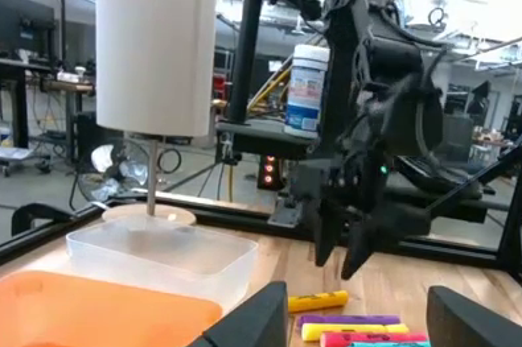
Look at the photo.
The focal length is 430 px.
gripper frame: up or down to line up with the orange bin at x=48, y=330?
down

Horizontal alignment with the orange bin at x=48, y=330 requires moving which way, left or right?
left

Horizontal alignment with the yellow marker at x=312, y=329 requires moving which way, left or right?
left

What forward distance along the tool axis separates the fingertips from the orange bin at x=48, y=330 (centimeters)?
23.2 centimeters

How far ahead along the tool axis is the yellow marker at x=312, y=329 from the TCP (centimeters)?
26.9 centimeters

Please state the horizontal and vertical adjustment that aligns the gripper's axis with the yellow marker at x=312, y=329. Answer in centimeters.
left 2.2 centimeters, down 18.4 centimeters

